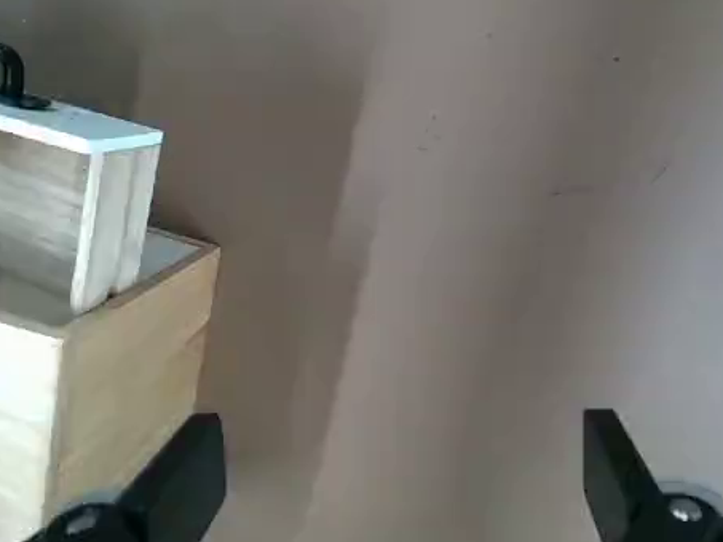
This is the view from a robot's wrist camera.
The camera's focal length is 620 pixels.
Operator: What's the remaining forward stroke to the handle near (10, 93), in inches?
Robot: 9.9 in.
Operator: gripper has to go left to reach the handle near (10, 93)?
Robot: Yes.
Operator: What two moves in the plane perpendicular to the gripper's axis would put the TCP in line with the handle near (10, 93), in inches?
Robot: Left: 10.7 in; up: 3.7 in.
